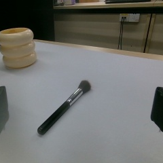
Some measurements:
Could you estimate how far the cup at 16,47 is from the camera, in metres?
0.397 m
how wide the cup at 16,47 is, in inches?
3.8 in
